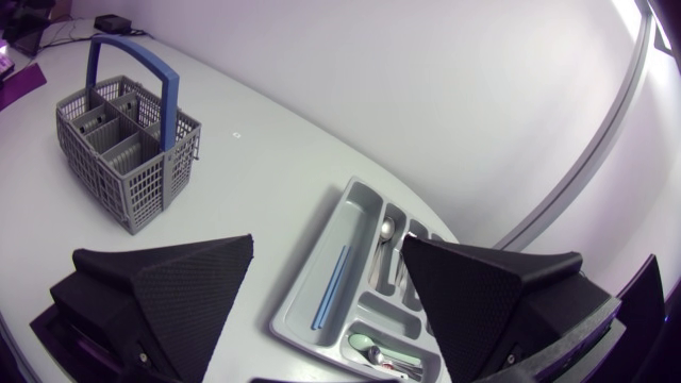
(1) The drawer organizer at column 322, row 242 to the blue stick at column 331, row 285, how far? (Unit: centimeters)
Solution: 7.3 cm
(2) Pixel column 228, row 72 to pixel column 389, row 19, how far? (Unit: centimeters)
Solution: 55.3 cm
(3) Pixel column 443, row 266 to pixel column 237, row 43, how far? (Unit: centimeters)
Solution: 84.0 cm
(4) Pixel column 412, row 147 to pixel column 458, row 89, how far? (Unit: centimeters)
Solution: 23.4 cm
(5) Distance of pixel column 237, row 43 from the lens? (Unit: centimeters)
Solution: 66.7 cm
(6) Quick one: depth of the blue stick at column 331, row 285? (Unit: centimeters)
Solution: 35.0 cm
